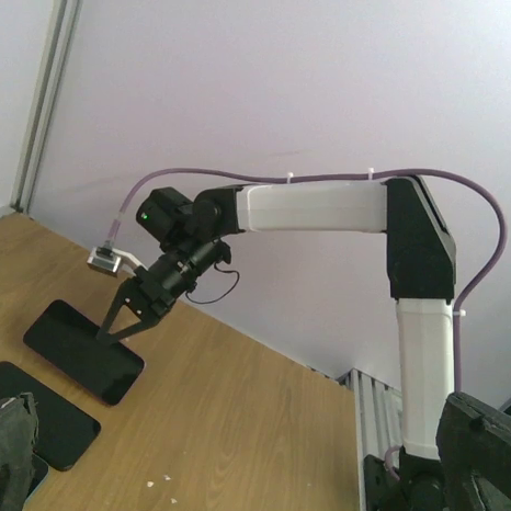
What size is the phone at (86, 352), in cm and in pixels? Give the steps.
Actual size ≈ 15.1 cm
Edge pixels: (39, 318), (131, 385)
Apparent size = √((131 − 39)² + (385 − 318)²) = 114 px
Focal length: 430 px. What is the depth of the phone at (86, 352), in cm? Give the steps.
Distance = focal length × actual size ÷ apparent size = 430 × 15.1 ÷ 114 = 57.0 cm
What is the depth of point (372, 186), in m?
0.454
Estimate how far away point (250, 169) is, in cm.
72.7
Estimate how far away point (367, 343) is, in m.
0.815
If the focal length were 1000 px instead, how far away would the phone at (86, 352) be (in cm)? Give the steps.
Distance = focal length × actual size ÷ apparent size = 1000 × 15.1 ÷ 114 = 132.5 cm
